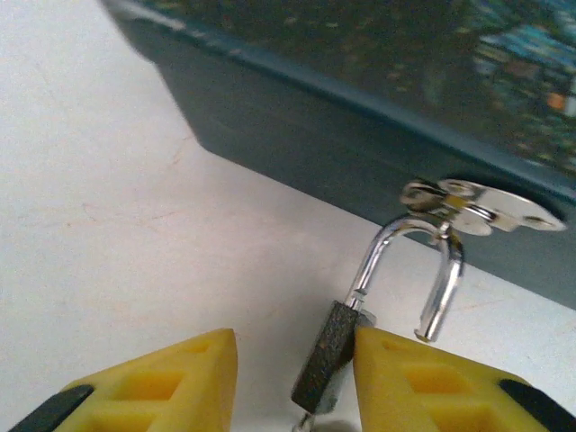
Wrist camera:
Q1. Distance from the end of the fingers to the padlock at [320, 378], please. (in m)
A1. About 0.011 metres

